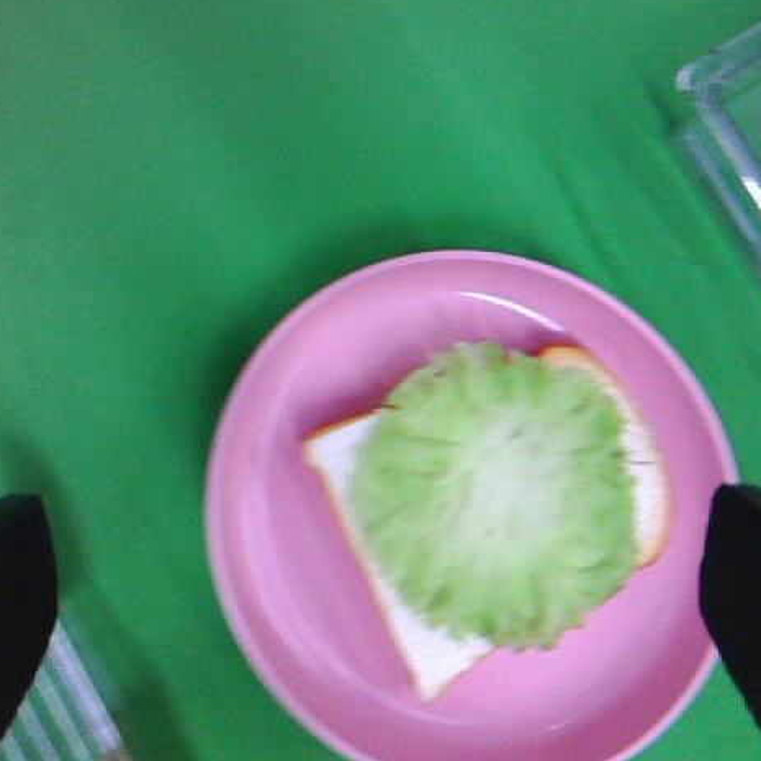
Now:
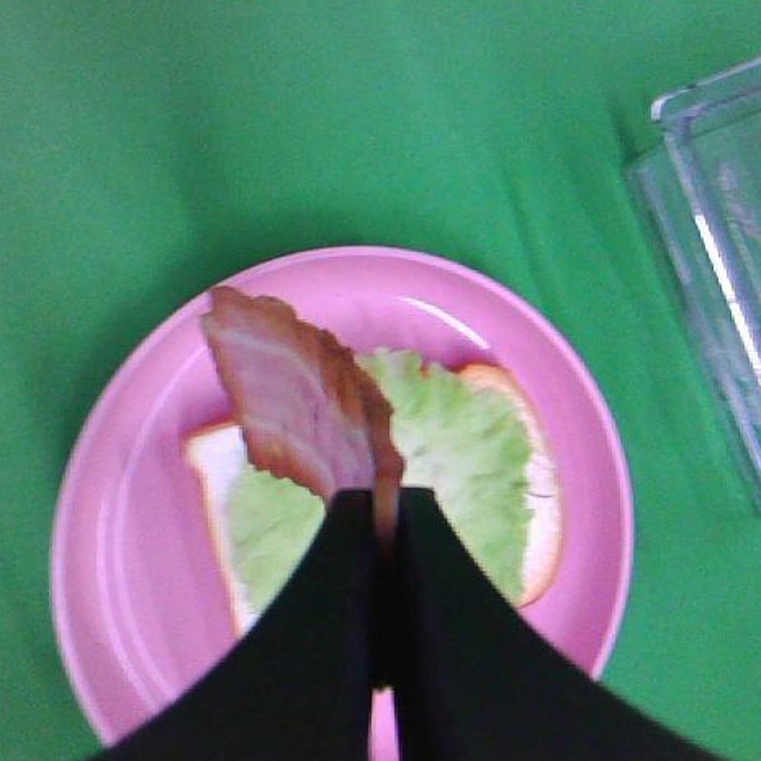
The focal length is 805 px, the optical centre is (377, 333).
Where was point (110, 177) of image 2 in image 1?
[205, 220]
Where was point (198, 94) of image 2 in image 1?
[272, 133]
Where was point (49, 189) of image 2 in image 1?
[156, 237]
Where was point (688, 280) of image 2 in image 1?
[755, 239]
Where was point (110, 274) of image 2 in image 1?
[215, 305]
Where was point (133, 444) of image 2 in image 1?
[252, 452]
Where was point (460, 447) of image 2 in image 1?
[548, 426]
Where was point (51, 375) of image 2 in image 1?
[177, 400]
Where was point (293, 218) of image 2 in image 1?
[369, 233]
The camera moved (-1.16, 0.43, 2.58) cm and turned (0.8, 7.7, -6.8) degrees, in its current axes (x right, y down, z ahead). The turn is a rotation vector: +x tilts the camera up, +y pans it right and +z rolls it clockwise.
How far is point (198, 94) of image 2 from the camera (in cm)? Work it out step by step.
In image 1: (272, 133)
Lens distortion: small
Corrected for the turn = (272, 133) rotated by (-0.8, -7.7, 6.8) degrees = (185, 122)
Disparity in y = 122 - 94 = 28 px
Pixels from centre = 122 - 333 = -211 px
Depth = (focal length * move down - pixels from centre * move ahead) / disparity = (805 * 0.43 - (-211) * 2.58) / 28 = (346.15 - (-544.38)) / 28 = 890.53 / 28 = 31.8 cm
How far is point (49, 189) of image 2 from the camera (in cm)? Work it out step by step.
In image 1: (156, 237)
Lens distortion: small
Corrected for the turn = (156, 237) rotated by (-0.8, -7.7, 6.8) degrees = (48, 211)
Disparity in y = 211 - 189 = 22 px
Pixels from centre = 211 - 333 = -122 px
Depth = (focal length * move down - pixels from centre * move ahead) / disparity = (805 * 0.43 - (-122) * 2.58) / 22 = (346.15 - (-314.76)) / 22 = 660.91 / 22 = 30.0 cm
